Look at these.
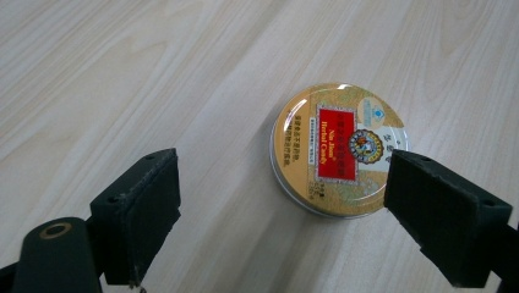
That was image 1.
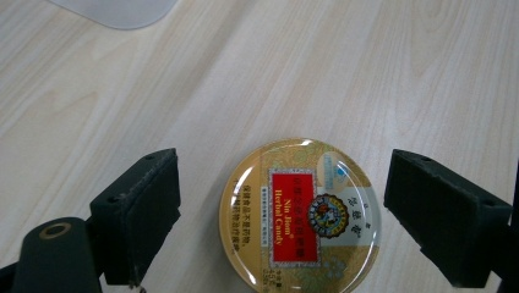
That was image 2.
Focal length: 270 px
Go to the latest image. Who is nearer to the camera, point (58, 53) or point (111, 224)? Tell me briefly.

Point (111, 224), by the look of it.

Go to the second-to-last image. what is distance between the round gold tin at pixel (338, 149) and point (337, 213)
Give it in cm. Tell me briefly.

They're about 3 cm apart.

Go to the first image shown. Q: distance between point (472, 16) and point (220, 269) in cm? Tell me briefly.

The distance is about 25 cm.

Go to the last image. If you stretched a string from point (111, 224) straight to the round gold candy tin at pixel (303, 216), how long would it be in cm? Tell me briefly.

Roughly 7 cm in a straight line.

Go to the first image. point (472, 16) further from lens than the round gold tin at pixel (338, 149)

Yes

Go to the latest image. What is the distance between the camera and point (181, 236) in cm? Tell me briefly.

Somewhere near 13 cm.

